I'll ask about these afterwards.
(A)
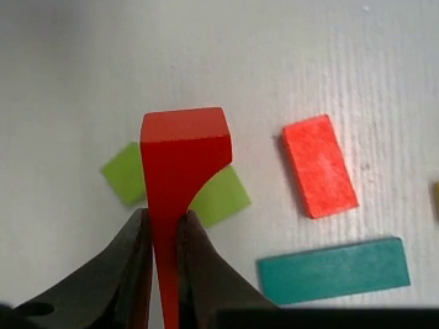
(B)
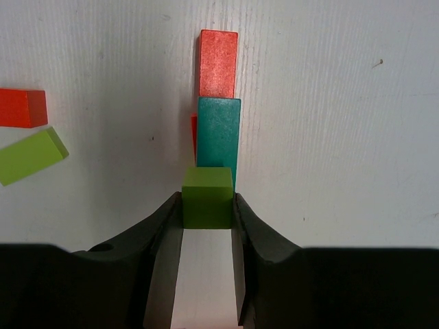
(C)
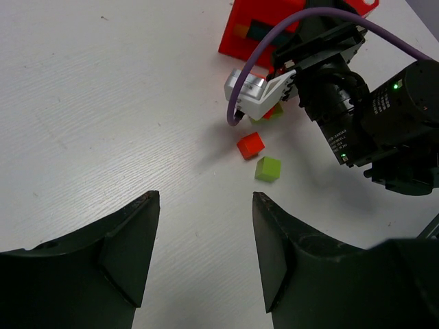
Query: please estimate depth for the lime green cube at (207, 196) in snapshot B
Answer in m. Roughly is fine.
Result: 0.13m from the camera.
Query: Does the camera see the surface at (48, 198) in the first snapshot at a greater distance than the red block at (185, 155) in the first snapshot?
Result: yes
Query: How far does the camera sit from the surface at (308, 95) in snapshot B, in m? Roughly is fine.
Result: Roughly 0.22m from the viewpoint.
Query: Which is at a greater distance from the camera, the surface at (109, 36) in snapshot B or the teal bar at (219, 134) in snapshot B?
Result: The surface at (109, 36) in snapshot B is further away.
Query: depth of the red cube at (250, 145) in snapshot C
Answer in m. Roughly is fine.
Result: It's roughly 0.36m from the lens.
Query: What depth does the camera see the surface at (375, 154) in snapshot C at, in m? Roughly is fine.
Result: Depth: 0.27m.
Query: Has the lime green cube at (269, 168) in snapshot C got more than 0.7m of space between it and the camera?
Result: no
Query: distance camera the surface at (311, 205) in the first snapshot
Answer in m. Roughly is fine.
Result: The surface at (311, 205) in the first snapshot sits about 0.25m away.
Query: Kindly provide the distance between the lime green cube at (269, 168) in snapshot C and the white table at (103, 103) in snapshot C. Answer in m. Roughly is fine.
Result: About 0.23m apart.
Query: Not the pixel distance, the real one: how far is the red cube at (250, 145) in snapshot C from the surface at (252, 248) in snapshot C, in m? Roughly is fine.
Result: About 0.14m.
